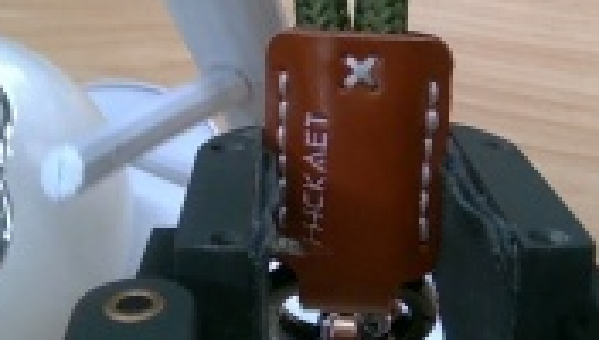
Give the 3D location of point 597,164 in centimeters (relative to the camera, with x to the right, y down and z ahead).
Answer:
(10.6, -0.2, 26.4)

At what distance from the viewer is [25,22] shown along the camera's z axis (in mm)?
425

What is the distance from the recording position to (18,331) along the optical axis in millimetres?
202

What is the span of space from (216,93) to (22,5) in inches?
13.95

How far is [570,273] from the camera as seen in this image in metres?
0.073

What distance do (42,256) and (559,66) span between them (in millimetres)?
209

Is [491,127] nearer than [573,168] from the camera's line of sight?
No

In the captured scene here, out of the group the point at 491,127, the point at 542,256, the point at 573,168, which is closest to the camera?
the point at 542,256

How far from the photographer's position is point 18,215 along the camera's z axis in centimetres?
19.5

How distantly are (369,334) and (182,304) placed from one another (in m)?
0.031

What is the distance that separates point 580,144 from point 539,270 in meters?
0.215

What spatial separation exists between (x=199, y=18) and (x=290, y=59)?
4.3 cm

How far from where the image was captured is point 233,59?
0.434ft

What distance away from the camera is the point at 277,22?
13.4 cm

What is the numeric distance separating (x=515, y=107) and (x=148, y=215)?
0.150 metres

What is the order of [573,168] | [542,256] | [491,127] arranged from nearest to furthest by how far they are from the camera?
[542,256]
[573,168]
[491,127]

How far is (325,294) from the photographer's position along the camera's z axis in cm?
9.2

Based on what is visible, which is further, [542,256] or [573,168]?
[573,168]

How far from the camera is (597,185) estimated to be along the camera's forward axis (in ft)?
0.851

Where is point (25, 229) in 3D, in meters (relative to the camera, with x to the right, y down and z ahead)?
(-0.073, 0.016, 0.197)

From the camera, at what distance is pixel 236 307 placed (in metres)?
0.074

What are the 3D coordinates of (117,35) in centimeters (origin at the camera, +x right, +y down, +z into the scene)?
(-9.7, -7.2, 39.1)
